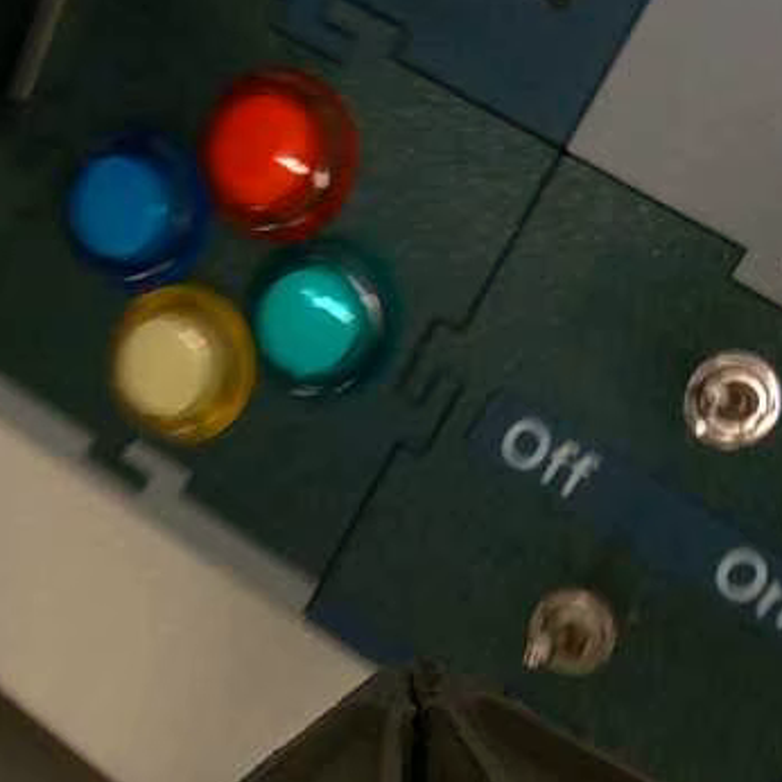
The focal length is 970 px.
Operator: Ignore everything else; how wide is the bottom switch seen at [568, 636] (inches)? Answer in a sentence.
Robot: Edge to edge, the bottom switch seen at [568, 636] spans 0.7 in.
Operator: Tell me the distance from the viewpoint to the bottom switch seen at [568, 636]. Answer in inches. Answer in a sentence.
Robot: Looking through the camera, the bottom switch seen at [568, 636] is about 7.5 in away.
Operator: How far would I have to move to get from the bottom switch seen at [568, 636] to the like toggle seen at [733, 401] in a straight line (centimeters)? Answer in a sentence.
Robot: The segment joining the bottom switch seen at [568, 636] and the like toggle seen at [733, 401] has a length of 5.4 cm.
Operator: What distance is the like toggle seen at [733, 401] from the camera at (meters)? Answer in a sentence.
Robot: The like toggle seen at [733, 401] sits 0.170 m from the camera.
